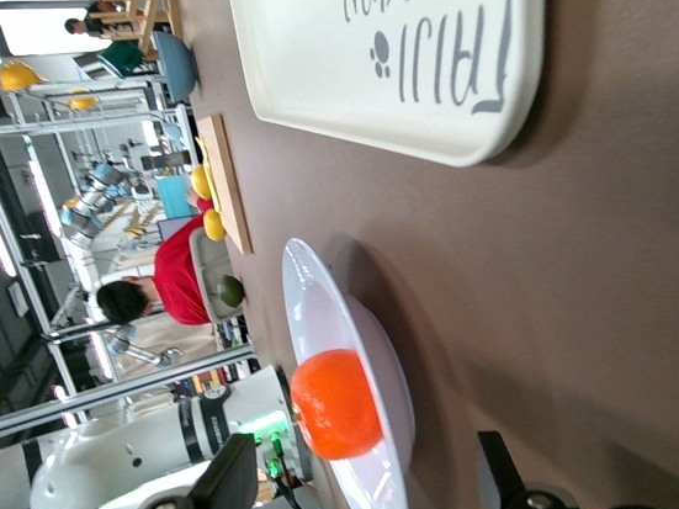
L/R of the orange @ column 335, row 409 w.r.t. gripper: Left.
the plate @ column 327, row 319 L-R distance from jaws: Left by 1.6 inches.
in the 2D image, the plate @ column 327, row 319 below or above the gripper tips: Above.
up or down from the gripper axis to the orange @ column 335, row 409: Down.
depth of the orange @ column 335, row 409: 11.5 inches.
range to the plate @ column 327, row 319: 14.6 inches.
